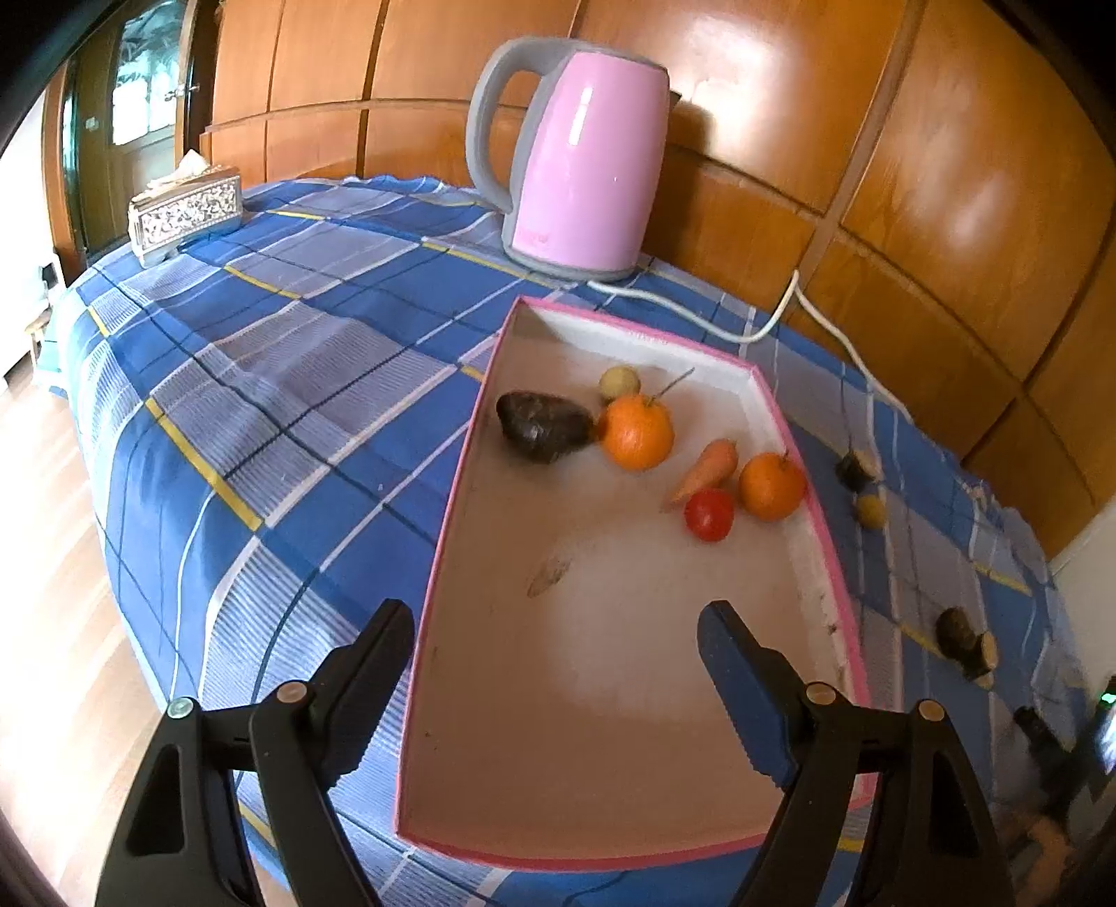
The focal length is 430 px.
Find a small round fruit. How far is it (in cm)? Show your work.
Position in the image: (711, 508)
Edges: (709, 488), (709, 541)
Size in the image = 541 - 488 = 53 px
True size ≈ 2.6 cm
Distance = focal length × true size / size in the image = 430 × 2.6 / 53 = 21.1 cm
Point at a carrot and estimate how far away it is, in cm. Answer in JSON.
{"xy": [718, 458], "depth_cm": 23.2}
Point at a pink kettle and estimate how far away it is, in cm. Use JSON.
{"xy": [575, 206], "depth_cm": 33.2}
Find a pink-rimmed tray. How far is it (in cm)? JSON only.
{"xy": [571, 735], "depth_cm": 14.0}
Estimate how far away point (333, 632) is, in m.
0.146
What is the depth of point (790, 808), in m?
0.042
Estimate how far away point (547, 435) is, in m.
0.202
